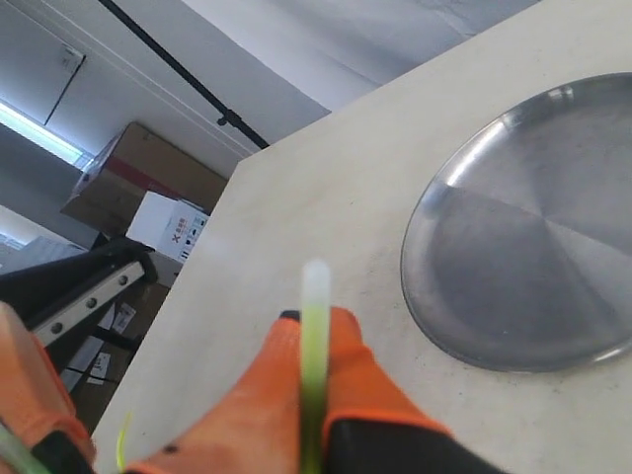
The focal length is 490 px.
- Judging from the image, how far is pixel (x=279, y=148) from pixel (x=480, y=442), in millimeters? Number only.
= 728
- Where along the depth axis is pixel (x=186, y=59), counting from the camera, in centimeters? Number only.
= 128.1
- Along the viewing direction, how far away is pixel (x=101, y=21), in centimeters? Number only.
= 148.2
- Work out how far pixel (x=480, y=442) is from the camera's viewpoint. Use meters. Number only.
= 0.321
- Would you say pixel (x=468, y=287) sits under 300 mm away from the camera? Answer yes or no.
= No.
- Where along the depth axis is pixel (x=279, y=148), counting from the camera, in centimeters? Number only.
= 96.8
